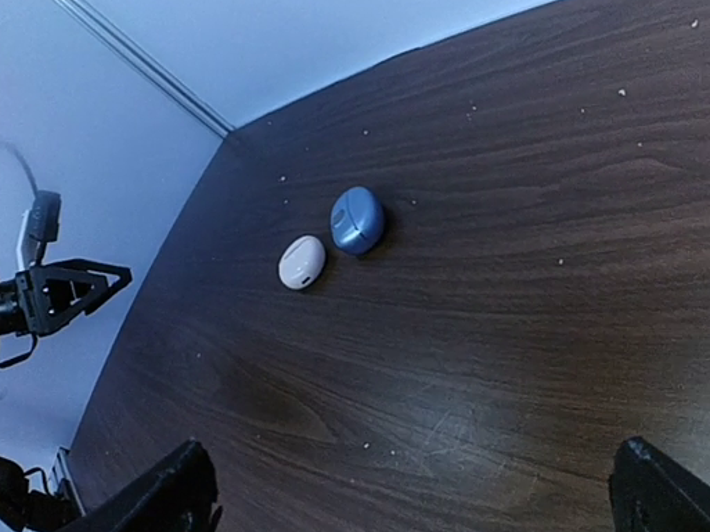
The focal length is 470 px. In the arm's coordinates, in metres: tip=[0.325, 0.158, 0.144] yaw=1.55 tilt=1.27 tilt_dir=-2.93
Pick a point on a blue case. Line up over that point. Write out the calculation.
Blue case: at (359, 214)
Where the gripper would land: (595, 517)
Error right in the image ≈ -0.123 m
Error up in the image ≈ 0.238 m
Image right, in the arm's axes = (cos(yaw), sin(yaw)) = (cos(1.55), sin(1.55)) = (0.021, 1.000)
Image up, in the arm's axes = (-sin(yaw), cos(yaw)) = (-1.000, 0.021)
Move = error right * image right + error up * image up = -0.123 * (0.021, 1.000) + 0.238 * (-1.000, 0.021) = (-0.241, -0.118) m
Goal = tip + move = (0.325, 0.158) + (-0.241, -0.118) = (0.084, 0.040) m
Length of the move = sqrt((-0.241)^2 + (-0.118)^2) = 0.268 m
Lined up before the move (within 0.02 m)? 0.268 >= 0.02, so no
